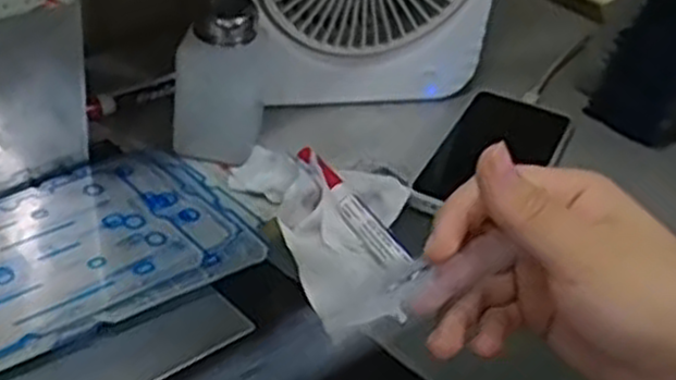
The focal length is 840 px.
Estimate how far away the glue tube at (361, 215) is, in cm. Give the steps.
Edges: (301, 149), (401, 266)
Actual span ~ 9.2 cm
Span in the image = sqrt((401 - 301)**2 + (266 - 149)**2) = 154 px
Depth = focal length * actual span / span in the image = 840 * 9.2 / 154 = 50.2 cm
